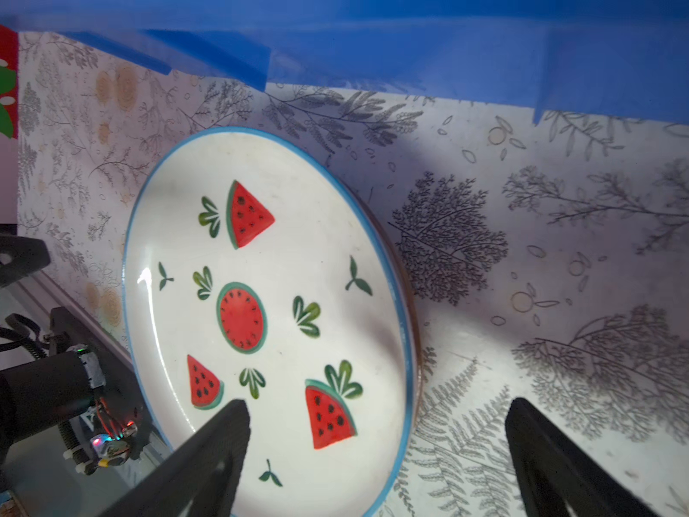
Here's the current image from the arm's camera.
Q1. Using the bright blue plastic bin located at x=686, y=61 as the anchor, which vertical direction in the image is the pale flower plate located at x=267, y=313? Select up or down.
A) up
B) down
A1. B

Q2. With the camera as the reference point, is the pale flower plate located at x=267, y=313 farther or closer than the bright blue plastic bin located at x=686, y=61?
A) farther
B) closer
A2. A

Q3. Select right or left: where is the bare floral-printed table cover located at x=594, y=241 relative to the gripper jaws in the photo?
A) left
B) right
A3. B

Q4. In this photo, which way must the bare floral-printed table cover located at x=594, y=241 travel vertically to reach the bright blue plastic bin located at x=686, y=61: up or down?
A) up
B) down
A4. A

